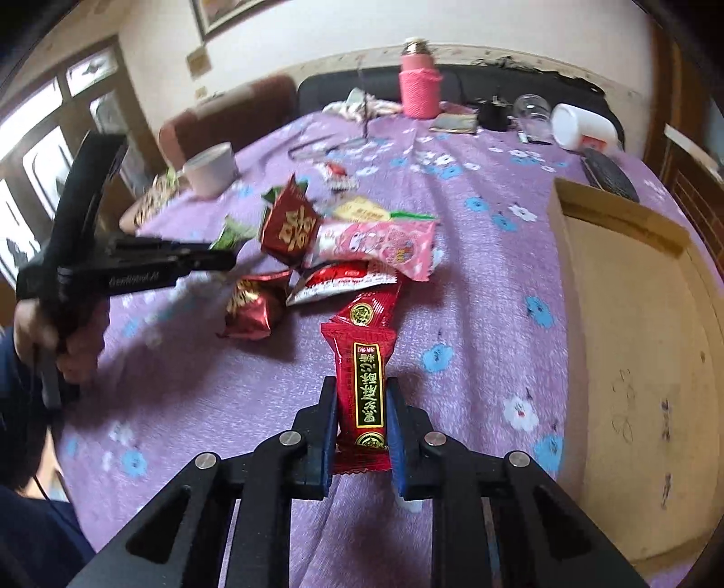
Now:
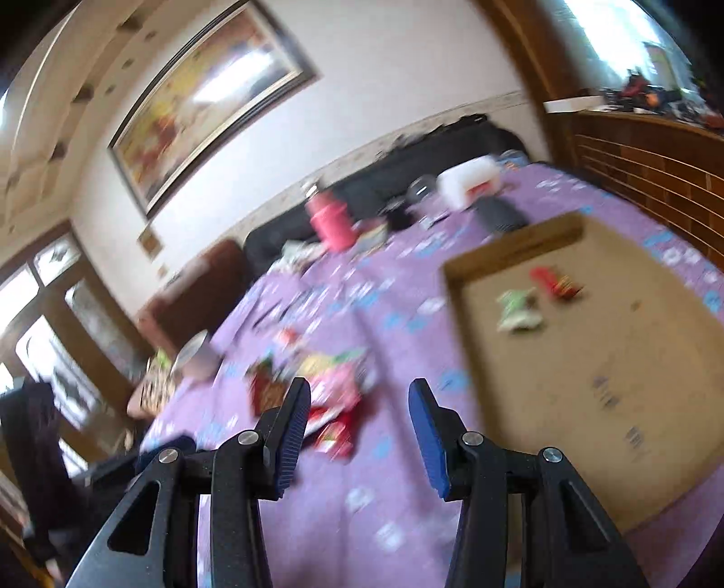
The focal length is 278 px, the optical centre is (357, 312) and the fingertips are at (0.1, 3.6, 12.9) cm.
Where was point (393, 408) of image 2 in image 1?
[461, 306]
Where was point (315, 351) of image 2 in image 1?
[364, 197]
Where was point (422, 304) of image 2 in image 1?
[513, 206]
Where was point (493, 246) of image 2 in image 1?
[613, 199]
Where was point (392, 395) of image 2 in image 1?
[462, 289]
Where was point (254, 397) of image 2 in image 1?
[270, 221]
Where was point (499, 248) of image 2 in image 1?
[617, 205]
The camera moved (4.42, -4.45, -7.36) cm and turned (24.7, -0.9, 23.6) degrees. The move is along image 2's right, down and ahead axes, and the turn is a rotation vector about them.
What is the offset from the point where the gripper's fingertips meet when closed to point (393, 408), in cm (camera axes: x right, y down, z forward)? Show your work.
Match in image 1: (461, 306)
Lens distortion: small
Corrected for the turn = (461, 306) rotated by (-24.7, 0.9, -23.6) degrees = (485, 382)
Disparity in x = 485 - 393 = 92 px
Pixels from centre = 485 - 357 = 128 px
Depth = (focal length * move right - pixels from centre * move ahead) / disparity = (278 * 4.42 - 128 * (-7.36)) / 92 = (1228.76 - (-942.08)) / 92 = 2170.84 / 92 = 23.6 cm
Right of the camera ~ 3.2 cm
Down from the camera ~ 8.5 cm
From the fingertips = (right, down, depth) - fingertips = (3.2, 8.5, 23.6) - (0.1, 3.6, 12.9) = (3.1, 4.9, 10.7) cm
Between the fingers? no
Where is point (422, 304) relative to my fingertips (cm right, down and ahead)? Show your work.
Match in image 1: (513, 206)
Lens distortion: too large to triangulate
Estimated depth ~ 33.4 cm
Right of the camera = (x - centre x) * depth / focal length = (422 - 357) * 33.4 / 278 = 7.8 cm
Down from the camera = (y - centre y) * depth / focal length = (304 - 312) * 33.4 / 278 = -1.0 cm
From the fingertips = (right, down, depth) - fingertips = (7.8, -1.0, 33.4) - (0.1, 3.6, 12.9) = (7.7, -4.6, 20.5) cm
Between the fingers? no
